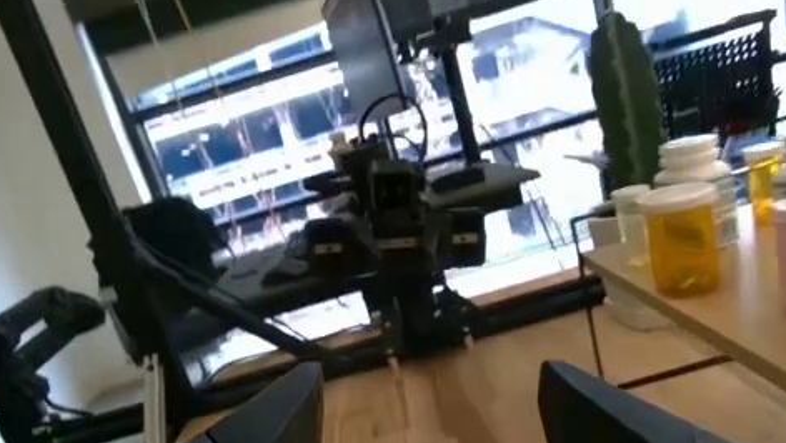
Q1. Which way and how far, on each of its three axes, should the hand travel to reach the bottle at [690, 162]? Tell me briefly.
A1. Roughly 212 mm right, 5 mm up and 311 mm forward.

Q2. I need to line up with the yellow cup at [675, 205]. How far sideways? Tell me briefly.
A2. 165 mm right, roughly.

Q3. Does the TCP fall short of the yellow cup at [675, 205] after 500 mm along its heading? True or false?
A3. False

